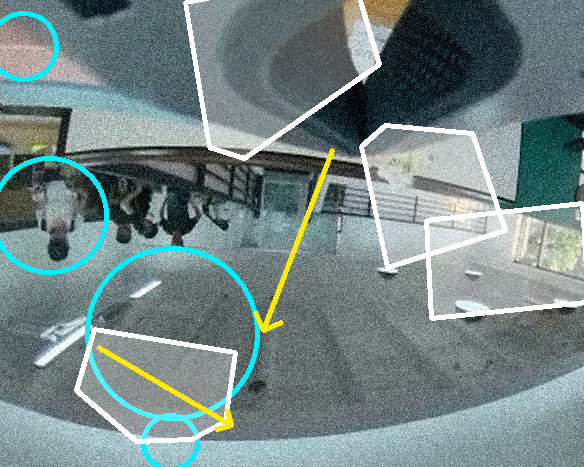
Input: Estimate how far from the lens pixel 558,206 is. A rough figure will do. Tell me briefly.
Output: The distance from the camera to pixel 558,206 is 82 cm.
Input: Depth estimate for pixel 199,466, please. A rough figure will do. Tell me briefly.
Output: The range from the camera to pixel 199,466 is 92 cm.
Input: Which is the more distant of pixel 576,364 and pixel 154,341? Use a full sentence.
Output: Between pixel 154,341 and pixel 576,364, the one that lies farther from the camera is pixel 154,341.
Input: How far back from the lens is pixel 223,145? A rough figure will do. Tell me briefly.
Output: The scene depth at pixel 223,145 is 79 cm.
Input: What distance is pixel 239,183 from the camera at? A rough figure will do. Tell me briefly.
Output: The scene depth at pixel 239,183 is 418 cm.
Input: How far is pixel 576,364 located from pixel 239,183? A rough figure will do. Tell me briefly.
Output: The distance of pixel 576,364 from pixel 239,183 is about 489 cm.
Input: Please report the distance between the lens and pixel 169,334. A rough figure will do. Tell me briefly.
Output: The distance between the lens and pixel 169,334 is 434 cm.
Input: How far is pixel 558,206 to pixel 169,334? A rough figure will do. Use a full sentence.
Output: The vector from pixel 558,206 to pixel 169,334 has a length of 543 cm.
